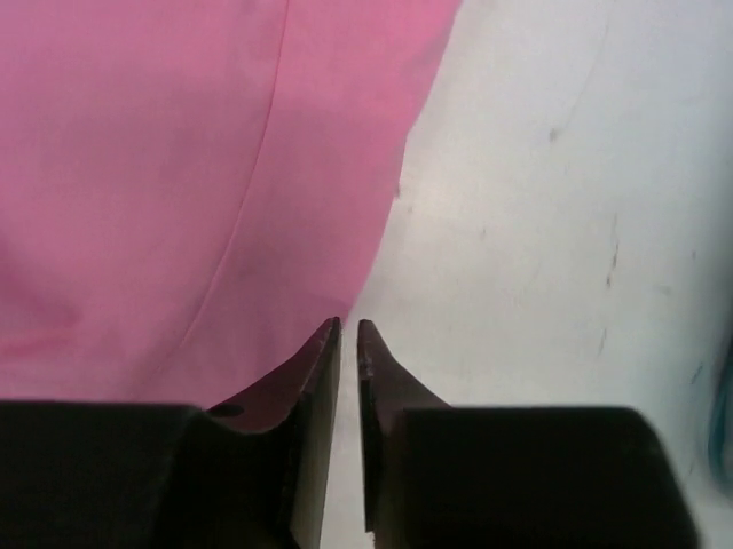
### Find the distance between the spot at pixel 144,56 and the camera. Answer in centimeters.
Maybe 14.6 centimeters.

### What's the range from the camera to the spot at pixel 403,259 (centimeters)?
The depth is 18.8 centimeters.

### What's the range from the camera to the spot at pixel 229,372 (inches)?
Depth: 6.9 inches.

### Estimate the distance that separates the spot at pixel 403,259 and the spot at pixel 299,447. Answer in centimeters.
It comes to 12.3 centimeters.

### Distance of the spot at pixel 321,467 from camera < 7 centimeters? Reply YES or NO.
NO

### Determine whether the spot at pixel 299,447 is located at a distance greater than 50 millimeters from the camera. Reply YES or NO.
YES

